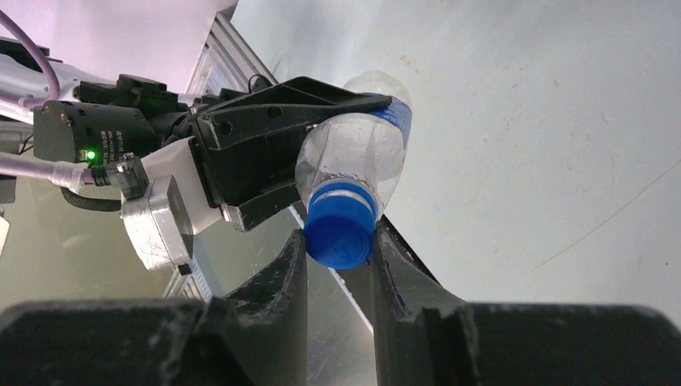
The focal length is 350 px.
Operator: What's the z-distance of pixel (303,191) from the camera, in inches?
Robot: I'd estimate 7.2 in.
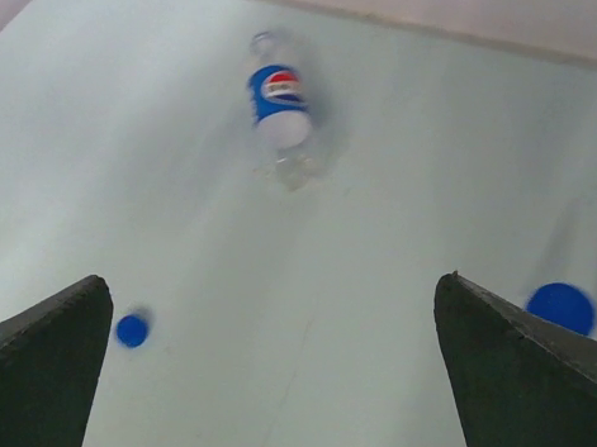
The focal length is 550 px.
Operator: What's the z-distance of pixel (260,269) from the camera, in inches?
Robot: I'd estimate 21.1 in.
